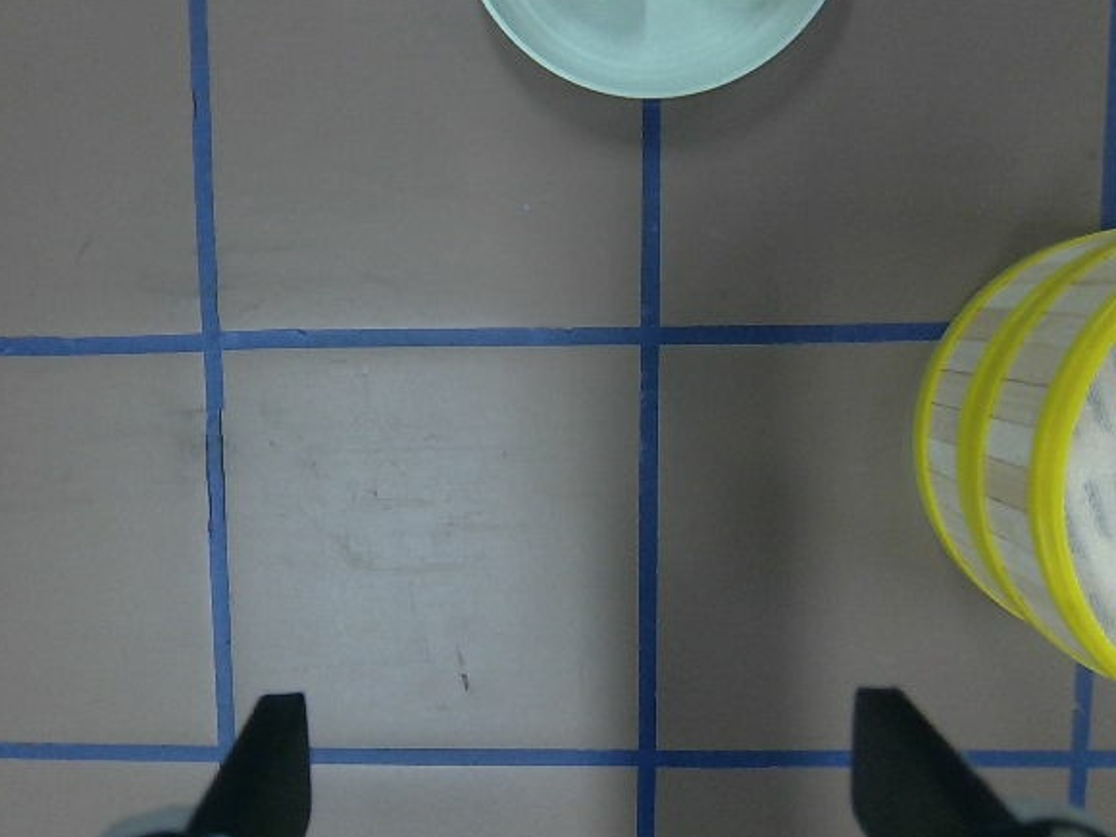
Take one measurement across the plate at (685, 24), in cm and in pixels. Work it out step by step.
True size: about 16.1 cm
Edge pixels: (489, 12), (814, 12)
Size in the image = 814 - 489 = 325 px
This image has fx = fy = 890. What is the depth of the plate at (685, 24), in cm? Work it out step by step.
Distance from the camera = focal length * true size / size in the image = 890 * 16.1 / 325 = 44.1 cm
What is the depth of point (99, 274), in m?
0.491
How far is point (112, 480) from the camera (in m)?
0.501
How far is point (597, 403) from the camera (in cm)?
48.7
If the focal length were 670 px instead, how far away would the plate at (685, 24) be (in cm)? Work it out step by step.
Distance from the camera = focal length * true size / size in the image = 670 * 16.1 / 325 = 33.2 cm
